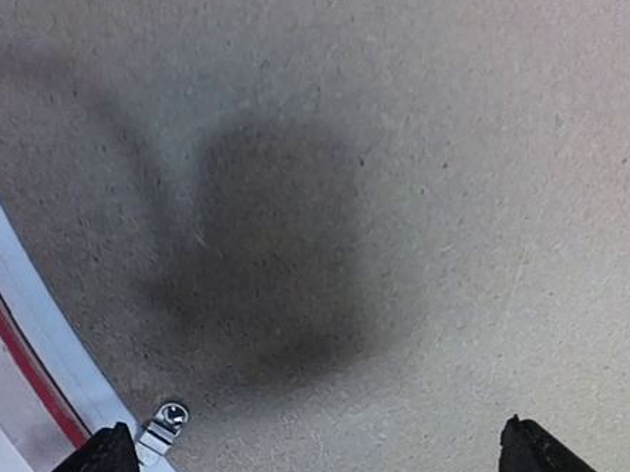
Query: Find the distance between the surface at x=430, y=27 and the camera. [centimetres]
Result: 12 centimetres.
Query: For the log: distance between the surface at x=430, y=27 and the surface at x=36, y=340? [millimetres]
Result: That's roughly 132 millimetres.
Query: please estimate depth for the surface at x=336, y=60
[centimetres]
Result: It's roughly 12 centimetres from the lens.
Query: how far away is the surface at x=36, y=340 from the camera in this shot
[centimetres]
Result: Approximately 11 centimetres.
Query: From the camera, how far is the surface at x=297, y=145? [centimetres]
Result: 12 centimetres.
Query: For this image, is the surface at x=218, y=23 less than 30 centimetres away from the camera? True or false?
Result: True
